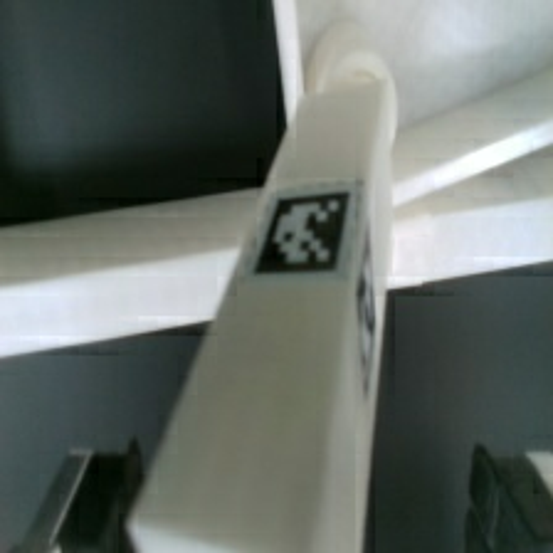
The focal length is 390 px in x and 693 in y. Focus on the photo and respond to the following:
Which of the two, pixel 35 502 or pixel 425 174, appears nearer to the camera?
pixel 425 174

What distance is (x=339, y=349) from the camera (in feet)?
0.26

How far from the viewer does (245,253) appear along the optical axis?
10.0 centimetres

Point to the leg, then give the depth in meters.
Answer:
(292, 322), 0.085 meters

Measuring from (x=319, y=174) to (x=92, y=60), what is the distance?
11.2cm

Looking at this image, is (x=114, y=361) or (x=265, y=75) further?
(x=114, y=361)

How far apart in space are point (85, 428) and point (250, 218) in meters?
0.13

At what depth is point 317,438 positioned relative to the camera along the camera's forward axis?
0.228 feet

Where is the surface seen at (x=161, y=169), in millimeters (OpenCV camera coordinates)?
(-57, -28, 187)

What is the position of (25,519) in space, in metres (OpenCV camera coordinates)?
(-0.165, 0.090, 0.252)

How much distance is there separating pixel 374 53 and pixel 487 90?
69mm

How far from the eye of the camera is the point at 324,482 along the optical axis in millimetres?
66

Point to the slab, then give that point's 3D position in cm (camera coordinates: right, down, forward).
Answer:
(99, 272), at (-7.7, 0.0, 16.8)

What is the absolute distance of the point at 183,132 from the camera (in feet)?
0.60

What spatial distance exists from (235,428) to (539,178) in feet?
0.58

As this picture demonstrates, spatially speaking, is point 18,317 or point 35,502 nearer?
point 18,317

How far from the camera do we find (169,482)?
69 mm

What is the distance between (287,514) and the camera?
63 mm

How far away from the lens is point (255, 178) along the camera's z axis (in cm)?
19.4
